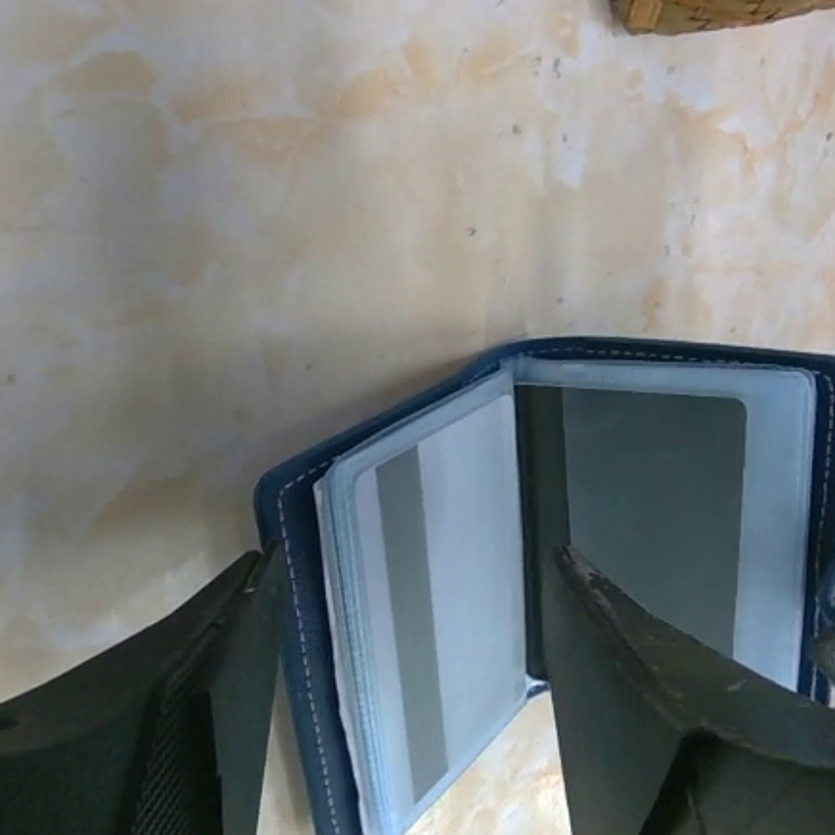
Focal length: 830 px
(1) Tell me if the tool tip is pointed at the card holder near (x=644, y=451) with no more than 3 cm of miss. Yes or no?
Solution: No.
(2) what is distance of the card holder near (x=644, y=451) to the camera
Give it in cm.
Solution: The camera is separated from the card holder near (x=644, y=451) by 18.1 cm.
